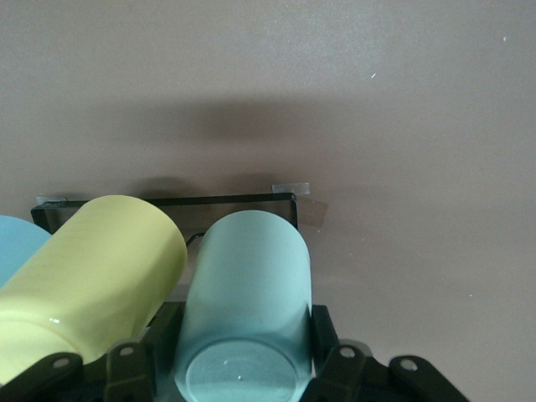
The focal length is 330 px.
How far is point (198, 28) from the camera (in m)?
0.226
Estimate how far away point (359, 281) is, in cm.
29.5
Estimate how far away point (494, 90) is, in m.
0.231
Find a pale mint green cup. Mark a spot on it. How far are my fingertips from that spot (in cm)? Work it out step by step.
Where the fingertips would meet: at (248, 320), depth ≈ 16.4 cm
Pale mint green cup: at (244, 347), depth ≈ 11.5 cm
Ahead = object depth − fingertip depth = 11.5 − 16.4 = -4.9 cm
Right of the fingertips ≈ 0.2 cm
Down from the fingertips ≈ -0.8 cm
Straight-line distance = √(ahead² + right² + down²) = √((-4.9)² + 0.2² + (-0.8)²) = 5.0 cm
